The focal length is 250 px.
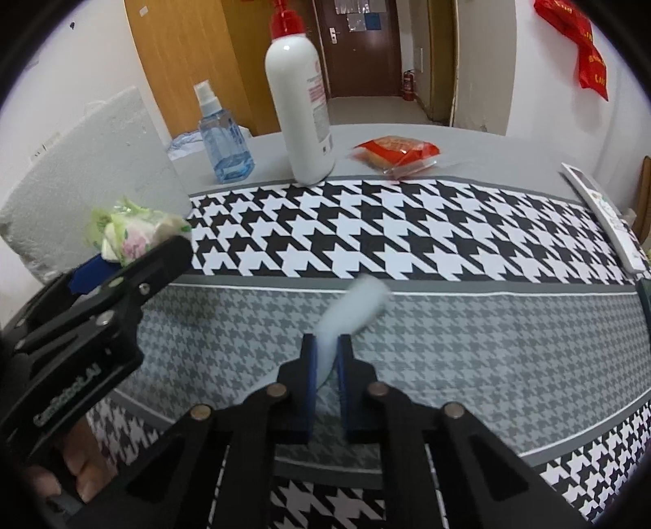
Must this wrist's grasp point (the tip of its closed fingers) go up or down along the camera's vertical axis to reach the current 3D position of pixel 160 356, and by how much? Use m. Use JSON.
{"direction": "down", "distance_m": 0.022}

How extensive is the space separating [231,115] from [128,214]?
0.18 meters

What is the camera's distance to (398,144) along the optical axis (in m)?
0.22

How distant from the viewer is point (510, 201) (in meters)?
0.19

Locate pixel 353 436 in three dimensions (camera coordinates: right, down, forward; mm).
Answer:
(9, 50, 66)

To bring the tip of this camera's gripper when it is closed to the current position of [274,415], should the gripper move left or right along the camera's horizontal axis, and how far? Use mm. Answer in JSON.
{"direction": "left", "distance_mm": 18}

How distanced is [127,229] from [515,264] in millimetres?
256

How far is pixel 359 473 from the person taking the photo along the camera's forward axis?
9.4 centimetres

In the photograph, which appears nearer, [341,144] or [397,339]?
[397,339]

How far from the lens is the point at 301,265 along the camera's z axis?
175 mm

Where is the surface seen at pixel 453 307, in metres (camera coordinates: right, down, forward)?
(0.079, 0.019, 0.138)

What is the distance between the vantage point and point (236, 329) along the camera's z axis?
152mm

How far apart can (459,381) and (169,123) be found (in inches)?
67.68

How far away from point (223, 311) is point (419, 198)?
0.18 meters

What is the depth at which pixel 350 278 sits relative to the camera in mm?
163

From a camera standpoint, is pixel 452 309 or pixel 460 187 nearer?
pixel 452 309

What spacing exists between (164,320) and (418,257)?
19.7cm

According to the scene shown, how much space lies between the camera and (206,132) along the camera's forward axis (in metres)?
0.22

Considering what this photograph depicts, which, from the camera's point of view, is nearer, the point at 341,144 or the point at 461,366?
the point at 461,366

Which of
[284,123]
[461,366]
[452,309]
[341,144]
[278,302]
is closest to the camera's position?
[461,366]

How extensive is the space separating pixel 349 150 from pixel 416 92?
3.36 m

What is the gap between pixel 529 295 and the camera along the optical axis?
13.2 centimetres

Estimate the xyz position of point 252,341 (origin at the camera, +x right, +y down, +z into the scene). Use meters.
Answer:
(-0.046, 0.040, 0.146)

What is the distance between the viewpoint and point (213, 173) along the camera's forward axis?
29.7cm

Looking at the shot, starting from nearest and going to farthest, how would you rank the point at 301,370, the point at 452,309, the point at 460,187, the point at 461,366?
the point at 301,370 < the point at 461,366 < the point at 452,309 < the point at 460,187

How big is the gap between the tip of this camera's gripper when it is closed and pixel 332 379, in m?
0.02

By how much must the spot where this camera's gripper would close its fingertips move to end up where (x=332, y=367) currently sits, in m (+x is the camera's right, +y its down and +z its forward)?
(0.003, 0.012, -0.002)
